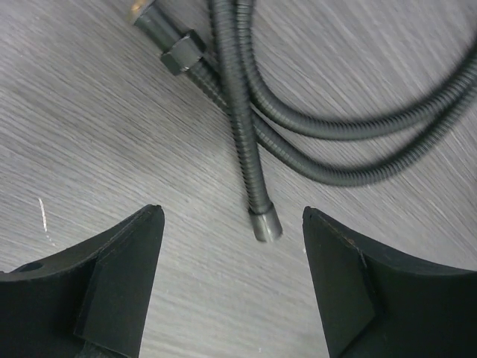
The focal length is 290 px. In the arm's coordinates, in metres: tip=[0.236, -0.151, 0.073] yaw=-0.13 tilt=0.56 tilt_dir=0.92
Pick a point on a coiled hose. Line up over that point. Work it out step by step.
Coiled hose: at (239, 86)
Spot straight below the gripper: (207, 175)
Error right in the image ≈ 0.013 m
Error up in the image ≈ 0.060 m
Image right, in the arm's axes = (cos(yaw), sin(yaw)) = (cos(-0.13), sin(-0.13)) = (0.992, -0.130)
Image up, in the arm's axes = (-sin(yaw), cos(yaw)) = (0.130, 0.992)
Move = error right · image right + error up · image up = 0.013 · (0.992, -0.130) + 0.060 · (0.130, 0.992) = (0.021, 0.058) m
New position = tip + move = (0.236, -0.151) + (0.021, 0.058) = (0.257, -0.093) m
Length of the move = √(0.021² + 0.058²) = 0.062 m
Lined up before moving (within 0.02 m)? 0.062 ≥ 0.02, so no
